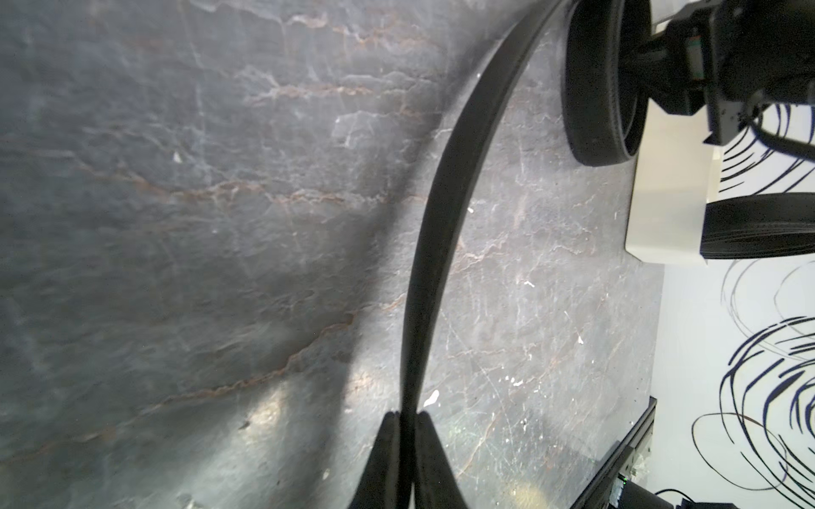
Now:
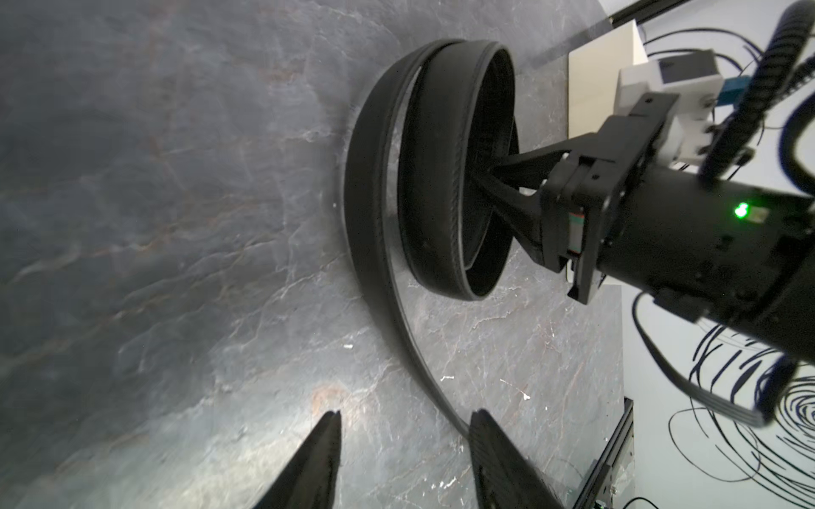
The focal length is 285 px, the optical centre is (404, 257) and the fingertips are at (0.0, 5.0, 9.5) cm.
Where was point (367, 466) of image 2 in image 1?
[467, 327]
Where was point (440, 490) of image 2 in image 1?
[510, 385]
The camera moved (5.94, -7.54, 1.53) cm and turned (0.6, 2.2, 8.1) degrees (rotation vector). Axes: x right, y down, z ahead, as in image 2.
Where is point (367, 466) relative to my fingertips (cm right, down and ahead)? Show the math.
In image 1: (467, 327)
Lens distortion: small
Corrected for the turn = (467, 327) rotated by (-0.6, -2.2, -8.1) degrees = (465, 321)
Disparity in y = 321 − 466 = -145 px
Pixels from centre = 321 − 257 = 64 px
Depth = (focal length × move down − pixels from centre × move ahead) / disparity = (285 × (-7.54) − 64 × 1.53) / (-145) = (-2148.9 − 97.92) / (-145) = -2246.82 / (-145) = 15.5 cm
Right of the camera ≈ -2.0 cm
Down from the camera ≈ 10.6 cm
Offset = (right, down, depth) − fingertips = (-2.0, 10.6, 15.5) − (0.0, 5.0, 9.5) = (-2.0, 5.6, 6.0) cm
Between the fingers? no
